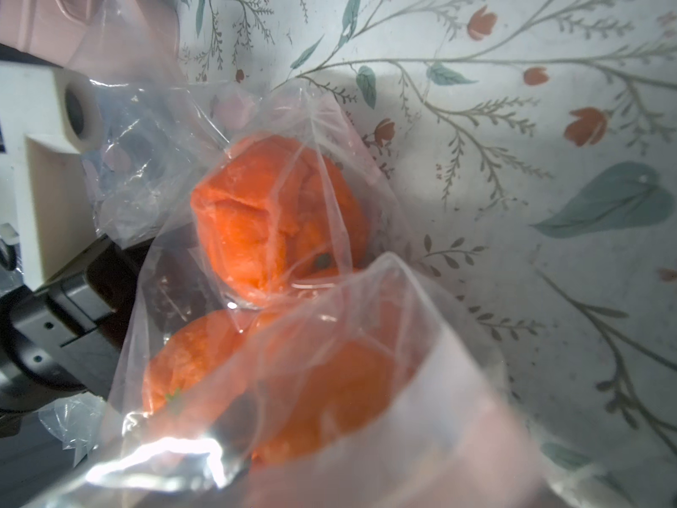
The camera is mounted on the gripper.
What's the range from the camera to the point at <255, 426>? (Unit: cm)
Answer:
It's about 7.6 cm away.
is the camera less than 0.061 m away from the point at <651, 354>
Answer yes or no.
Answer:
No.
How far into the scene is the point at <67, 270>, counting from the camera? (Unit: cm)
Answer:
It's 12.9 cm away.
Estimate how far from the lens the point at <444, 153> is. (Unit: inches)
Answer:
Maybe 4.6 in.
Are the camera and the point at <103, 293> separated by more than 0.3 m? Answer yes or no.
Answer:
No.
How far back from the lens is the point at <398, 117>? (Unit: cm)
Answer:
About 13.2 cm.
